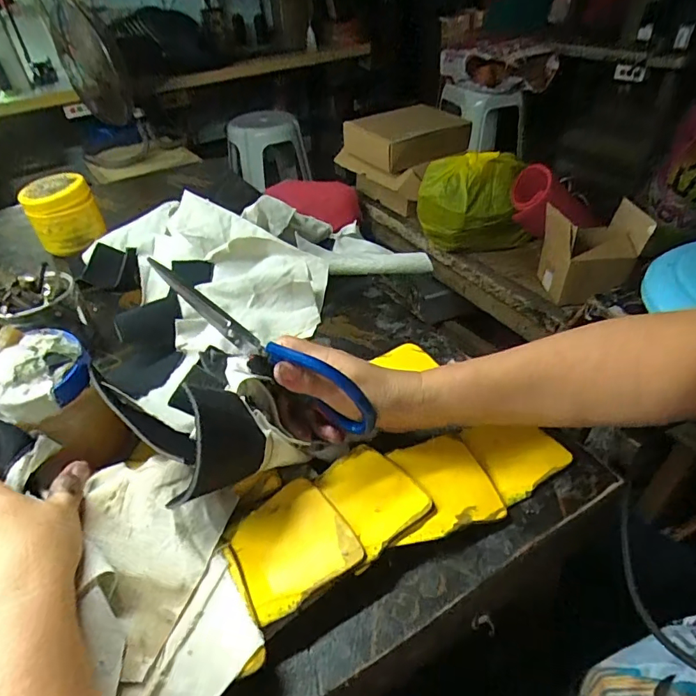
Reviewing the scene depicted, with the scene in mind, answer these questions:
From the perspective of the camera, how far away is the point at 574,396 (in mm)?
341

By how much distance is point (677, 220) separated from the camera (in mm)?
1708

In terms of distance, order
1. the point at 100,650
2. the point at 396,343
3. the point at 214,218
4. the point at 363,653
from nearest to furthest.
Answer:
the point at 100,650
the point at 363,653
the point at 396,343
the point at 214,218

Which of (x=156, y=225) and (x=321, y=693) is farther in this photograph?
(x=156, y=225)

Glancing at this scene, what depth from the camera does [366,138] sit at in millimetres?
1250

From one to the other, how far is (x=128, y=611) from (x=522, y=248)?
1.078 metres

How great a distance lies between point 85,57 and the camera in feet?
5.407

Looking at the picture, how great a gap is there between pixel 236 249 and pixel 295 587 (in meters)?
0.406

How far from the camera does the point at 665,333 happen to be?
32.6 centimetres

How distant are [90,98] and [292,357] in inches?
74.31

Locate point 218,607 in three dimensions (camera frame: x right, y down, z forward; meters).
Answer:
(-0.080, 0.162, 0.289)

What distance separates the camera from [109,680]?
0.248m

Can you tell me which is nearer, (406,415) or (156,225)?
(406,415)

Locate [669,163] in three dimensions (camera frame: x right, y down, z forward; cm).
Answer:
(108.2, -61.6, 164.7)

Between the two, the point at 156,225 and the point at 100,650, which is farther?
the point at 156,225

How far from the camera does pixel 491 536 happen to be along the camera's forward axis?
1.114 ft

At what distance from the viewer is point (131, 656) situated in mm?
261

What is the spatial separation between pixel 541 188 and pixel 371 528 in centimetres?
89.7

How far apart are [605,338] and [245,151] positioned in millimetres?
1903

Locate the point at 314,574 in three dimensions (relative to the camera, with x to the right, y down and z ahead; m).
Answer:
(-0.022, 0.147, 0.303)

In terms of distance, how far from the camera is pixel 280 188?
5.054ft

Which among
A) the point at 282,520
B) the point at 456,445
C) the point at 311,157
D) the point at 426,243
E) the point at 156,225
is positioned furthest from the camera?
the point at 311,157

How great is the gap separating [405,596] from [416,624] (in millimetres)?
19
